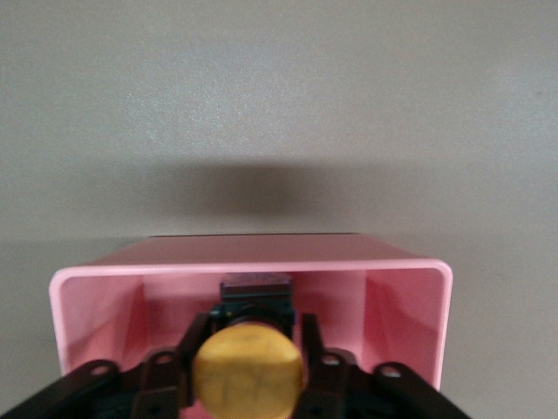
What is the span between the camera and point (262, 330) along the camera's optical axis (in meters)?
0.119

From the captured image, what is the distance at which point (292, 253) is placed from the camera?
0.141 metres

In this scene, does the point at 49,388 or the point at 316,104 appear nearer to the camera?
the point at 49,388

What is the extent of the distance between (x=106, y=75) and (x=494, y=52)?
209 millimetres

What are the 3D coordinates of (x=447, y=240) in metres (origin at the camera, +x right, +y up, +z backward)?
(0.100, -0.018, -0.202)

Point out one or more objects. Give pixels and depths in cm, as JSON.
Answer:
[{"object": "orange-yellow cap", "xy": [248, 371], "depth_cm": 11.4}]

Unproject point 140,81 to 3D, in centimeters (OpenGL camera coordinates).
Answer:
(-7.1, 6.6, -17.0)

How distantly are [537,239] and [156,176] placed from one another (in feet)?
0.759

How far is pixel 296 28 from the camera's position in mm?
174

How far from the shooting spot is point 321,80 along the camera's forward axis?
17.9 centimetres

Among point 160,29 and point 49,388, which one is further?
point 160,29

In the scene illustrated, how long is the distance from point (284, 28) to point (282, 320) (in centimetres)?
14.4

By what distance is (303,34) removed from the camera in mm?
175

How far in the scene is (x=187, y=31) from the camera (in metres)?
0.169

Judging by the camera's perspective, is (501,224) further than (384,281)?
Yes

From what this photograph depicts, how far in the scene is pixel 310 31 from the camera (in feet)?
0.573

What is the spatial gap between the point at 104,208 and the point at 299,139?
11.1cm

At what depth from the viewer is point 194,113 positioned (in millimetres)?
176
